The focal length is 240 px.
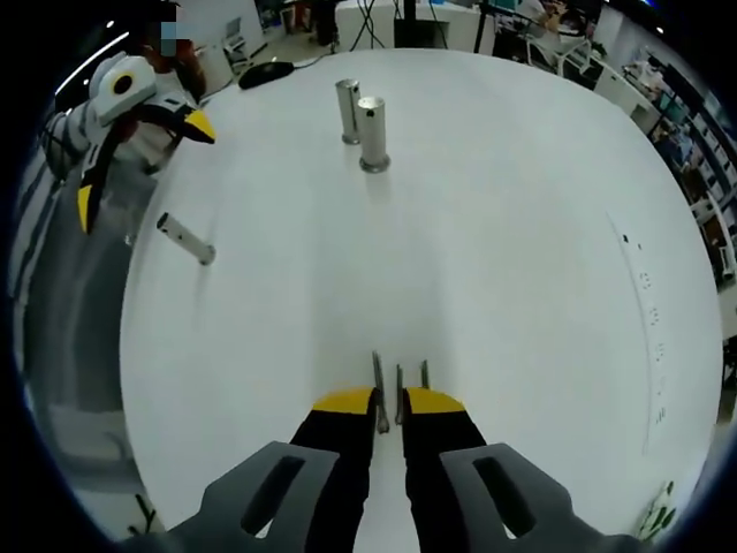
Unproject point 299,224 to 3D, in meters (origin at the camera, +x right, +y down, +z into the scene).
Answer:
(-0.062, -0.044, 0.178)

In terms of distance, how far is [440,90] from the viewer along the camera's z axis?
24.5 centimetres

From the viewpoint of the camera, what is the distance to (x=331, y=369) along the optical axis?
0.142 metres

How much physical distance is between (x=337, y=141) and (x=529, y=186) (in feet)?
0.619

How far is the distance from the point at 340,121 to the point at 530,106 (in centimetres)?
28.0

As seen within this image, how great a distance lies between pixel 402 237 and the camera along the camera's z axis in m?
0.170

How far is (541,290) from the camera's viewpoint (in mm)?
152

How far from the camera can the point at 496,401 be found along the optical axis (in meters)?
0.130

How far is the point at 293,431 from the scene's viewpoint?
12.8cm

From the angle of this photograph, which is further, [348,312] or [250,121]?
[250,121]

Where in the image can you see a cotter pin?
[379, 392]

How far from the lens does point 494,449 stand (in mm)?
54

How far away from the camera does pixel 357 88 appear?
153 millimetres

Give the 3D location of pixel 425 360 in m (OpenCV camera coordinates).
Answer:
(0.027, 0.048, 0.142)

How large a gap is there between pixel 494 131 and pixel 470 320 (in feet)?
0.696

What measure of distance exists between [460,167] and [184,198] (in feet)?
0.970

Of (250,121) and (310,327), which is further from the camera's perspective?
(250,121)

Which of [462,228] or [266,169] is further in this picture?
[266,169]
